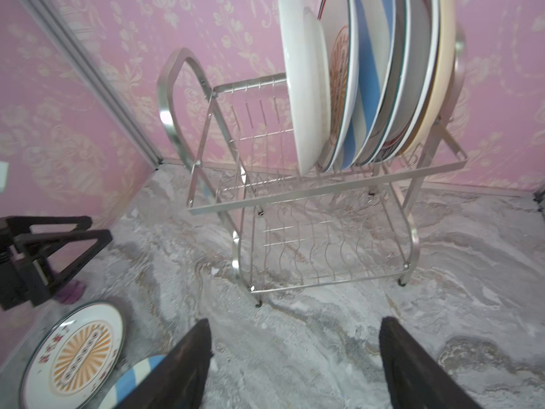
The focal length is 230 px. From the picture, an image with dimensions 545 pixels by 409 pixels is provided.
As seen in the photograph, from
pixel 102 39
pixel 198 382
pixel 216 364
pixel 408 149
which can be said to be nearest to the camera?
pixel 198 382

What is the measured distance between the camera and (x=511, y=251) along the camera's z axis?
44.5cm

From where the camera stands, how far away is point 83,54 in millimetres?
662

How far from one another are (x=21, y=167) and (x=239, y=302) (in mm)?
599

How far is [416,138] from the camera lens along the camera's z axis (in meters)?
0.227

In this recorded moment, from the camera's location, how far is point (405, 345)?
0.073 metres

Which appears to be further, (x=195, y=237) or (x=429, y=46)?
(x=195, y=237)

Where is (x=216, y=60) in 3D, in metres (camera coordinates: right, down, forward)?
(-0.128, -0.318, 0.549)

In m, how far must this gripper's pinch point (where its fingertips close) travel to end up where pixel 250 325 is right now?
0.439

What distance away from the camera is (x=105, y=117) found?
2.479 feet

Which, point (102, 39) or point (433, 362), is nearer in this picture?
point (433, 362)

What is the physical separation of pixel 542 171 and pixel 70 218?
0.933 meters

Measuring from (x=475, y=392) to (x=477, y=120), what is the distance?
18.73 inches

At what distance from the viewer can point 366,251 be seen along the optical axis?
20.46 inches

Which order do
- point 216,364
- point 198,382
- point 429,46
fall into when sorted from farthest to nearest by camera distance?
point 216,364 > point 429,46 > point 198,382

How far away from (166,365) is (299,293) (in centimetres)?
46.0

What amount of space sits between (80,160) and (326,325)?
2.572 feet

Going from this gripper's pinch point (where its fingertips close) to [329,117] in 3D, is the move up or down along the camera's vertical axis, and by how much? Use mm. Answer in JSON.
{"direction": "up", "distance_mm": 136}

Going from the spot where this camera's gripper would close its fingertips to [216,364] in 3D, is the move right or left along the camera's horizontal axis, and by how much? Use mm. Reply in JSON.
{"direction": "left", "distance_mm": 113}

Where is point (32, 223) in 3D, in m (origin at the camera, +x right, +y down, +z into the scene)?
(-0.311, 0.023, 0.333)

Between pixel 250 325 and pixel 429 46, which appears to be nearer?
pixel 429 46

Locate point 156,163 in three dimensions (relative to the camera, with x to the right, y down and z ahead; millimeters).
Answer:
(-438, -149, 923)

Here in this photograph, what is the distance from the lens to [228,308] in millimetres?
520

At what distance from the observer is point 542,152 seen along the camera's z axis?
44.4 centimetres

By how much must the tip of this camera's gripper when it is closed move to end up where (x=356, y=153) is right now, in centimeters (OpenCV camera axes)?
(8.4, -10.0, 14.6)

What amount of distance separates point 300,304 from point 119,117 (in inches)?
30.35

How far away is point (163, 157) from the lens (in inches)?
36.39
